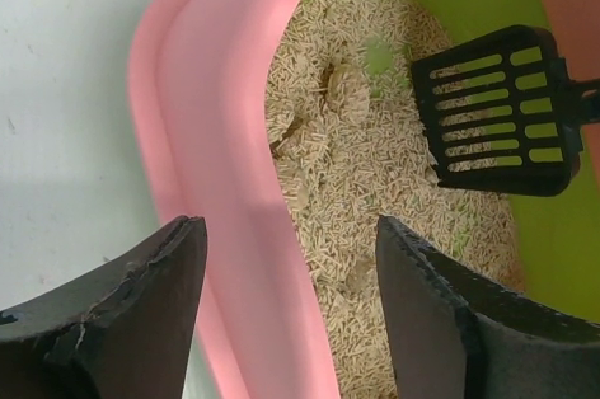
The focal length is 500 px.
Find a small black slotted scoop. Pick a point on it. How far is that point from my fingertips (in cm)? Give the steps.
Where the fingertips would meet: pixel (288, 225), depth ≈ 14.9 cm
Small black slotted scoop: pixel (504, 109), depth ≈ 30.2 cm
Ahead = object depth − fingertip depth = 30.2 − 14.9 = 15.3 cm
Right of the fingertips ≈ 13.2 cm
Down from the fingertips ≈ -5.2 cm
Total distance = √(ahead² + right² + down²) = √(15.3² + 13.2² + (-5.2)²) = 20.9 cm
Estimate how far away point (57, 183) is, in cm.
27.8
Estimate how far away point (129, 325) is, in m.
0.08
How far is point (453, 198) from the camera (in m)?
0.37
